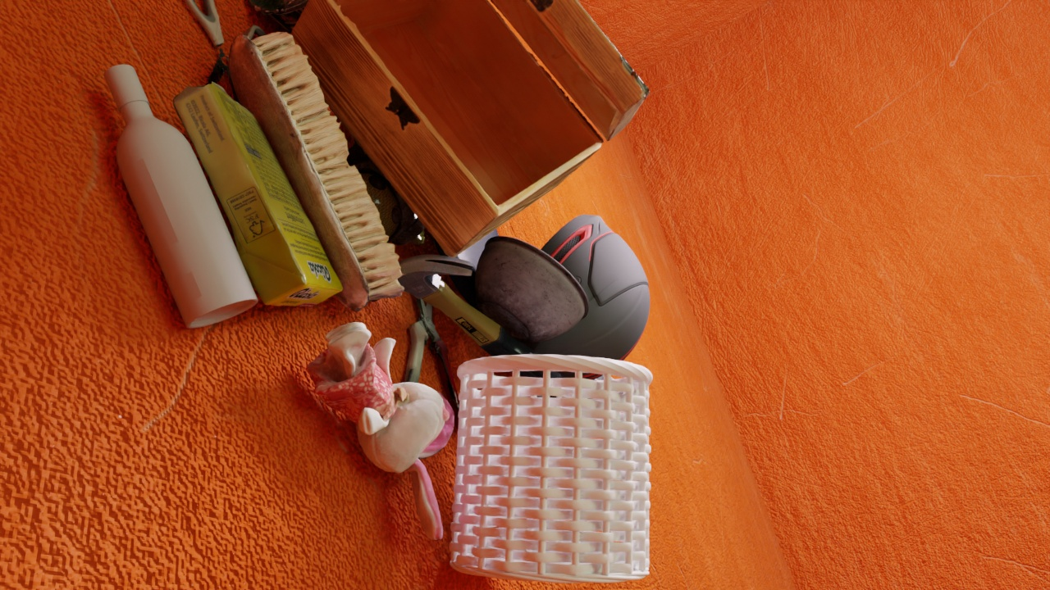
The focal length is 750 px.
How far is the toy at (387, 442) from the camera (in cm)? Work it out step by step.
Opposite edges: (307, 365), (443, 534)
Actual span parallel to the image plane ≈ 18.8 cm
Span in pixels = √((443 − 307)² + (534 − 365)²) = 217 px
Depth = focal length × actual span / span in pixels = 750 × 18.8 / 217 = 65.0 cm
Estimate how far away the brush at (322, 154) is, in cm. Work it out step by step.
Opposite edges: (252, 36), (382, 298)
Actual span parallel to the image plane ≈ 27.2 cm
Span in pixels = √((382 − 252)² + (298 − 36)²) = 292 px
Depth = focal length × actual span / span in pixels = 750 × 27.2 / 292 = 69.9 cm
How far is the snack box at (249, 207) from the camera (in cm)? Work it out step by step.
Opposite edges: (200, 86), (305, 304)
Actual span parallel to the image plane ≈ 20.0 cm
Span in pixels = √((305 − 200)² + (304 − 86)²) = 242 px
Depth = focal length × actual span / span in pixels = 750 × 20.0 / 242 = 62.0 cm
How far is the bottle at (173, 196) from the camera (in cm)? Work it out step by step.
Opposite edges: (115, 65), (224, 319)
Actual span parallel to the image plane ≈ 20.1 cm
Span in pixels = √((224 − 115)² + (319 − 65)²) = 276 px
Depth = focal length × actual span / span in pixels = 750 × 20.1 / 276 = 54.6 cm
